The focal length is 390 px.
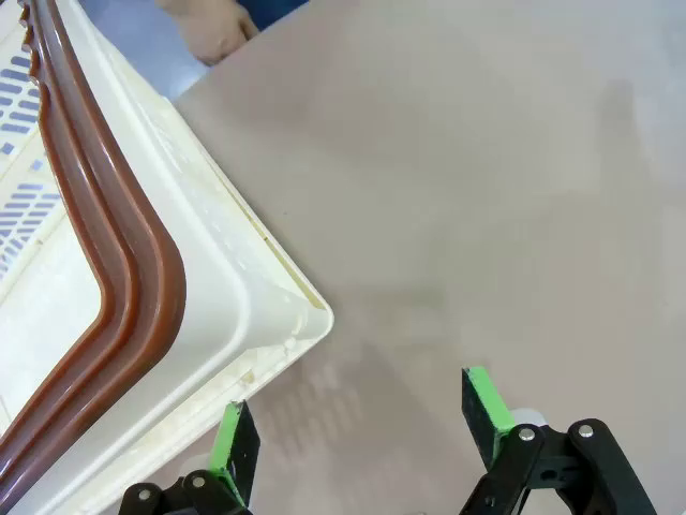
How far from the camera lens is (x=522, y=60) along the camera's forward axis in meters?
0.26

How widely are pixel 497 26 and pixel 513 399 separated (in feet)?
0.97

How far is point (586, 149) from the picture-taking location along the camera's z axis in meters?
0.25

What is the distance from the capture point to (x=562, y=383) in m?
0.23

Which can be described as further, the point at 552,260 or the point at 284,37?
the point at 284,37

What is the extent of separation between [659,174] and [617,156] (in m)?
0.05

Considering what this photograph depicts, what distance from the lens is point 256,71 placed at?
280 millimetres

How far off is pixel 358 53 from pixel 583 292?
0.25 metres

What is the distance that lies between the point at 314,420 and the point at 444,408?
0.09 metres

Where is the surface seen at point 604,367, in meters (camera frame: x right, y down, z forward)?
(0.193, 0.073, 0.228)

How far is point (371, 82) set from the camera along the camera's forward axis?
270 millimetres

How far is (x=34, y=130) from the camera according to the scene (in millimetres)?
218

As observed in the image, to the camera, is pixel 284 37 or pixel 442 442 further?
pixel 284 37

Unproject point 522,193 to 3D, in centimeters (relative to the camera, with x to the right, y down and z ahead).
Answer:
(13.1, -5.1, 24.9)

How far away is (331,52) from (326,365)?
0.24 meters

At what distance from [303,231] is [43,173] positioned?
0.23 m

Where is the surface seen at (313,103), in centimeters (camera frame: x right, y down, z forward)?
(-1.7, -12.0, 27.1)

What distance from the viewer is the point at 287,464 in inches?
9.47

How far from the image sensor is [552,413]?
0.23 meters

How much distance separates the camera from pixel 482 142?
256 mm
